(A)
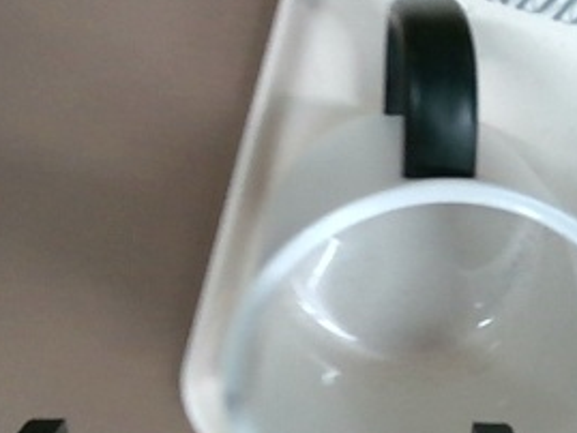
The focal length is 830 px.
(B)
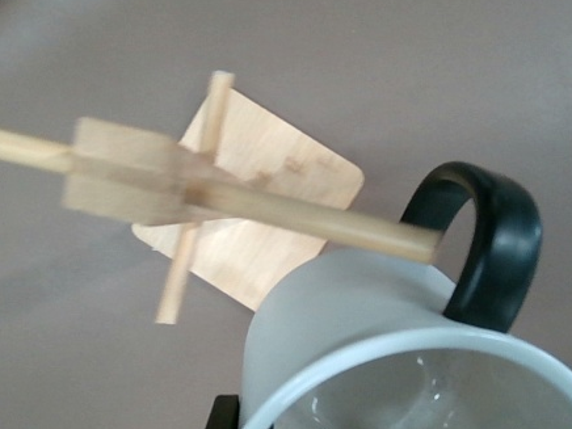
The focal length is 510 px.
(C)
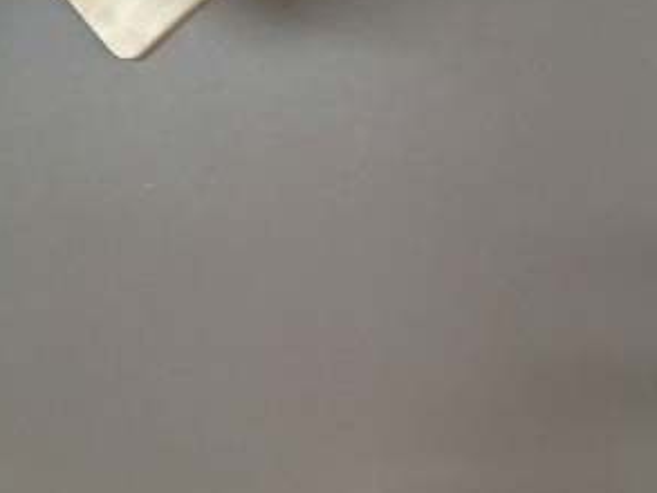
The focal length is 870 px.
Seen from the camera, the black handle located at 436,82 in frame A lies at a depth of 172 mm.
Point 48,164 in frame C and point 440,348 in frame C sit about 331 mm from each other.
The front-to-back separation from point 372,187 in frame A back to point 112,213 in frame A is 91 mm.
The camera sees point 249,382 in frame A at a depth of 190 mm.
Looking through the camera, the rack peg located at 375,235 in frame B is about 146 mm away.
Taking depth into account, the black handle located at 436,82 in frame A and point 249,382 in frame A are 78 mm apart.
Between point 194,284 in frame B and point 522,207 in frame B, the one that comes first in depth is point 522,207 in frame B.
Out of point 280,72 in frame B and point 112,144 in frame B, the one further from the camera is point 280,72 in frame B.
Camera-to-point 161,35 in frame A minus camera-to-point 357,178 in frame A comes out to 60 mm.
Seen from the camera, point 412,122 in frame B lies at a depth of 473 mm.
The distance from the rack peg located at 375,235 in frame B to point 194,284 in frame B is 356 mm.
